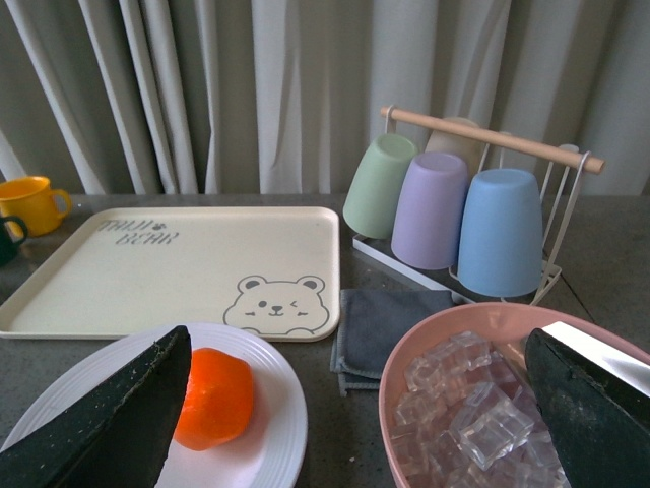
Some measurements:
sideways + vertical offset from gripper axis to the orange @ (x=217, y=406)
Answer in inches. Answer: Move the gripper 3.3 inches left and 6.5 inches down.
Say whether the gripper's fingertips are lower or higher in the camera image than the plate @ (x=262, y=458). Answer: In the camera image, the gripper's fingertips appear higher than the plate @ (x=262, y=458).
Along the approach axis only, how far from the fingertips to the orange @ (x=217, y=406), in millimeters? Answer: Estimated 112 millimeters.
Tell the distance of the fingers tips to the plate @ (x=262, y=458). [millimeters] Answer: Distance is 240 millimeters.
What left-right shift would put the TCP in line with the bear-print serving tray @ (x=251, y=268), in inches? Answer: Looks like 4.1 inches left.
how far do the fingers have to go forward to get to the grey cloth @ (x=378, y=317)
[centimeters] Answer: 25.6 centimeters or so.
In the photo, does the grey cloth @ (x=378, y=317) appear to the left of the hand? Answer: no
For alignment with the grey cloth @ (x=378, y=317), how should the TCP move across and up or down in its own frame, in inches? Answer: Shift 1.8 inches right and 8.1 inches down.
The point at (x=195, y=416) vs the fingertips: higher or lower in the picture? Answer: The point at (x=195, y=416) is lower in the picture.
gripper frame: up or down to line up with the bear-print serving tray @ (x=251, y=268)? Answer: Shift down.
